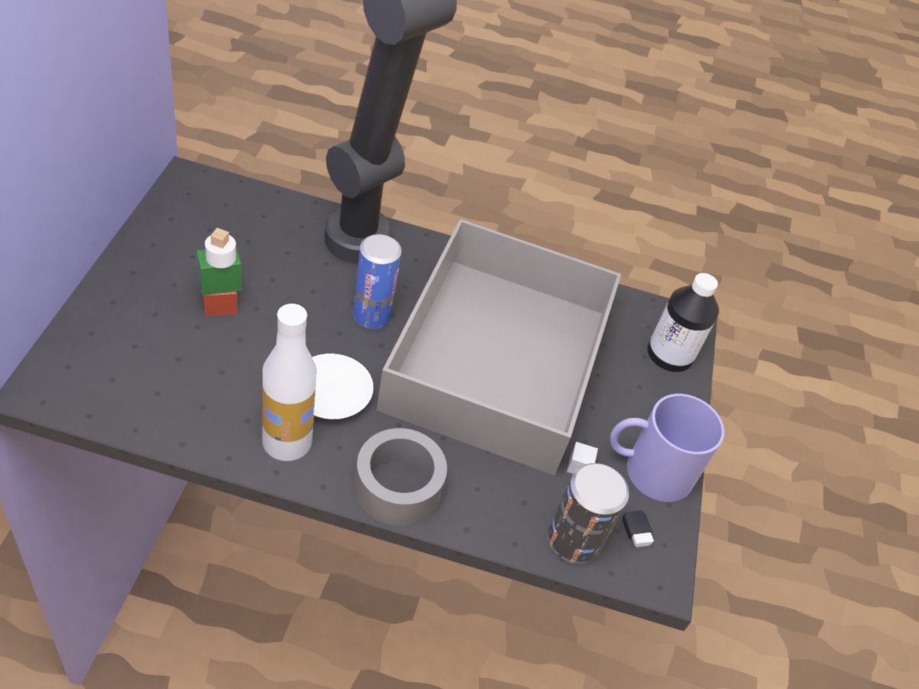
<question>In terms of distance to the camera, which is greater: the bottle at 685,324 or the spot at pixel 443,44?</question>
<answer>the spot at pixel 443,44</answer>
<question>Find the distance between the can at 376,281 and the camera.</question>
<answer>around 1.25m</answer>
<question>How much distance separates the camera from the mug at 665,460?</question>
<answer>around 1.16m</answer>
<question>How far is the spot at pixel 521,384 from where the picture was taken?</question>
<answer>around 1.30m</answer>
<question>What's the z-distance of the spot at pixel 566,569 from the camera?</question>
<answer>around 1.13m</answer>
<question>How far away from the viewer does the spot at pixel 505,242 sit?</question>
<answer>around 1.37m</answer>
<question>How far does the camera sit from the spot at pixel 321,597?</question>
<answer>around 1.96m</answer>
